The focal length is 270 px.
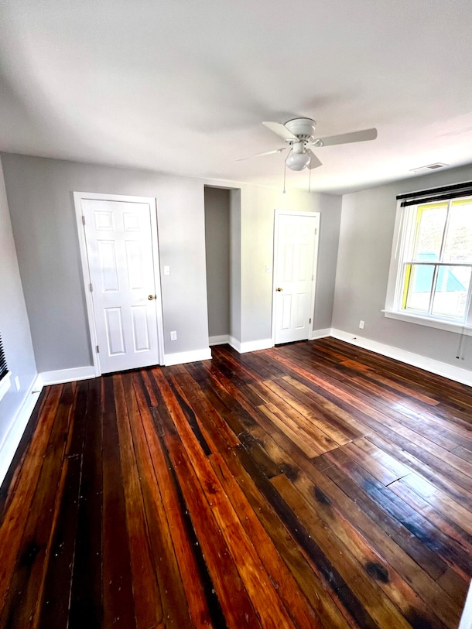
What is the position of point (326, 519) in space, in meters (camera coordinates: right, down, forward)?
(0.51, 1.16, 1.52)

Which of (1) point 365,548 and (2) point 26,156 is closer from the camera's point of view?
(1) point 365,548

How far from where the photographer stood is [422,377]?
129 inches

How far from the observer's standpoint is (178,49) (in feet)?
4.07

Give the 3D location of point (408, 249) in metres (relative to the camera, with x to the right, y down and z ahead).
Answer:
(2.33, -0.88, 3.66)

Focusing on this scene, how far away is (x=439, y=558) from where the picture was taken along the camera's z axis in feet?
4.39

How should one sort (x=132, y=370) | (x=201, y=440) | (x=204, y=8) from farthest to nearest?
(x=132, y=370), (x=201, y=440), (x=204, y=8)

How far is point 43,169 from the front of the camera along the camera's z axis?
270 centimetres

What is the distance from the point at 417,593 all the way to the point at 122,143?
11.2 feet

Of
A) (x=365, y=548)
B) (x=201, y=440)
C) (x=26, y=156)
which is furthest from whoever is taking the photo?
(x=26, y=156)

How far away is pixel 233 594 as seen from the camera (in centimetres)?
117

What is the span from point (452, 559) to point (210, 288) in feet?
11.8

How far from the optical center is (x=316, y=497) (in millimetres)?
1654

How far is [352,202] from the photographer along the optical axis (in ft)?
14.2

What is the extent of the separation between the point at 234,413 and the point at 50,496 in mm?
1442

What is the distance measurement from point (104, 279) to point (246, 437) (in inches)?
91.0

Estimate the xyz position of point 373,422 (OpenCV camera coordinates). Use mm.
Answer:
(1228, 964, 2422)

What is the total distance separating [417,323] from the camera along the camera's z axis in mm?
3540

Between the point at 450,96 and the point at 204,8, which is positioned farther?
the point at 450,96

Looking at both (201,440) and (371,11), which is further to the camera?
(201,440)

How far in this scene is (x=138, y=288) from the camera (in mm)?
3289

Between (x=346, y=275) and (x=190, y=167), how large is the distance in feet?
9.80

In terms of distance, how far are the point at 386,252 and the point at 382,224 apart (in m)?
0.41
